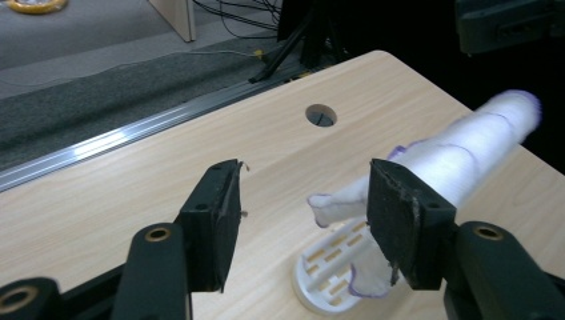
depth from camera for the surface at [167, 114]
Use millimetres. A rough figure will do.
1209
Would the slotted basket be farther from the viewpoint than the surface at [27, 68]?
nope
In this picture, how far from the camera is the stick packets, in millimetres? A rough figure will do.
not in view
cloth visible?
yep
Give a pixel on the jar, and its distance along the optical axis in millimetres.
not in frame
